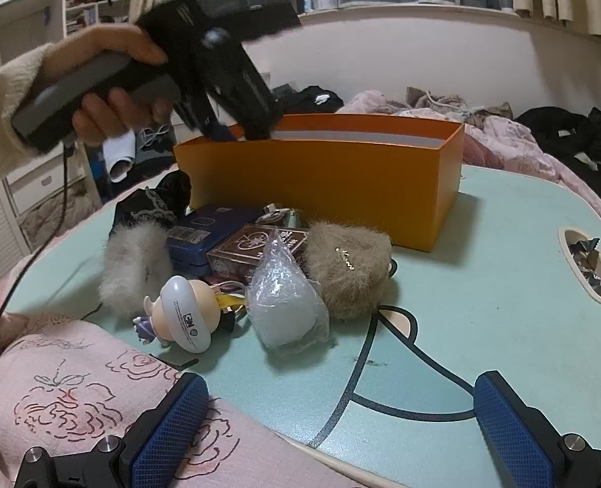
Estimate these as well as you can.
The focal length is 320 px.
Q1. Work out how far pixel (383, 386) is from the camera's viewpoint.
A: 22.2 cm
B: 5.9 cm
C: 11.4 cm
A1. C

Q2. Work out how far pixel (553, 69) is from the camera's viewpoint.
A: 82.1 cm
B: 118.0 cm
C: 57.1 cm
A2. A

Q3. Work out how far pixel (435, 131) is from the camera's viewpoint.
A: 14.1 cm
B: 24.5 cm
A3. B

Q4. Work out how far pixel (514, 236) is from the camera's viewpoint.
A: 19.2 cm
B: 30.3 cm
A4. A

Q5. Work out how far pixel (488, 43) is from the camera's viewpoint.
A: 174.2 cm
B: 93.1 cm
C: 325.7 cm
A5. B

Q6. Work out how far pixel (184, 296) is from the camera's viewpoint.
A: 21.8 cm
B: 60.2 cm
C: 13.1 cm
D: 36.2 cm
A6. C

